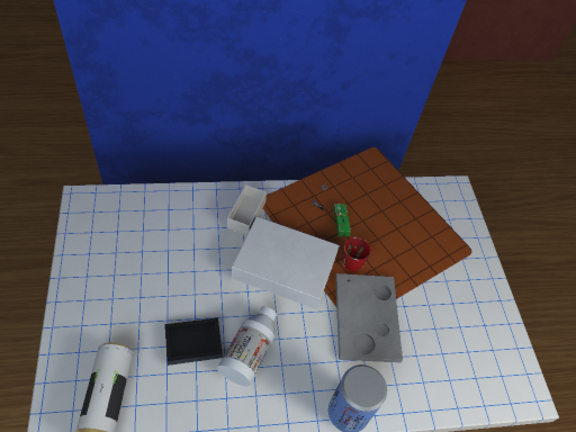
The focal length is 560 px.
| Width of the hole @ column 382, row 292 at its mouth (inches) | 1.3 in |
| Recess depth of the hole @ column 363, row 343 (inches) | 0.2 in |
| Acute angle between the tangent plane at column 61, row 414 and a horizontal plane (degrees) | 0 degrees |
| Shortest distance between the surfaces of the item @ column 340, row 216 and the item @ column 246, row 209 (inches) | 5.3 in |
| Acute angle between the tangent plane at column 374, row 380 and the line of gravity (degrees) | 89 degrees |
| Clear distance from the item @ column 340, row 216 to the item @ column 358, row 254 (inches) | 1.5 in |
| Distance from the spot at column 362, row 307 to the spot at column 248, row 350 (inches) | 8.9 in |
